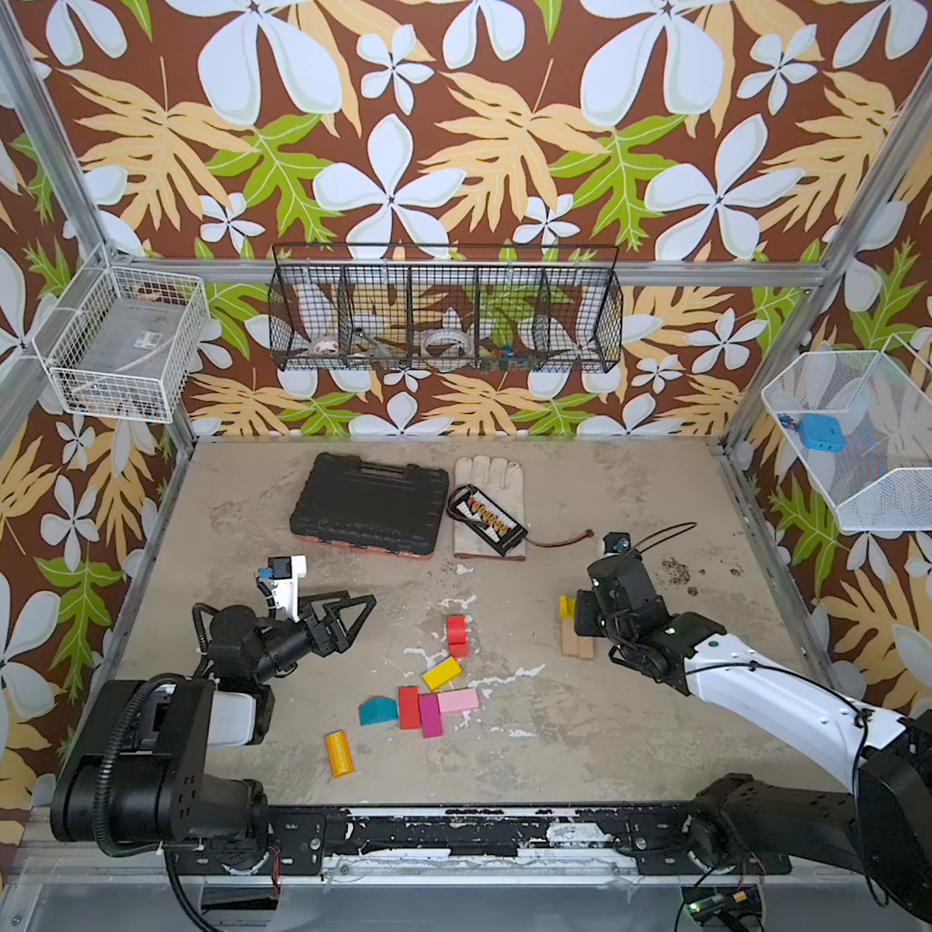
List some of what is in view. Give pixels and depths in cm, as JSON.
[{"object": "red arch block", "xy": [458, 631], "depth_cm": 94.4}, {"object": "yellow rectangular block", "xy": [448, 671], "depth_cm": 90.6}, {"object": "blue object in basket", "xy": [822, 432], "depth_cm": 87.4}, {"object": "black wire basket", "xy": [464, 307], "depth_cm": 98.5}, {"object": "black tool case", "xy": [344, 502], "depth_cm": 105.7}, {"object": "white mesh basket", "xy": [891, 448], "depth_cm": 82.9}]
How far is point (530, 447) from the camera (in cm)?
121.9
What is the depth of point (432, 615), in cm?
97.0
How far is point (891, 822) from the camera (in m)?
0.418
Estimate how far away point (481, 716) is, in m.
0.863
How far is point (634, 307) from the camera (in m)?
1.020
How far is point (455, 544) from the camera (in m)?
1.049
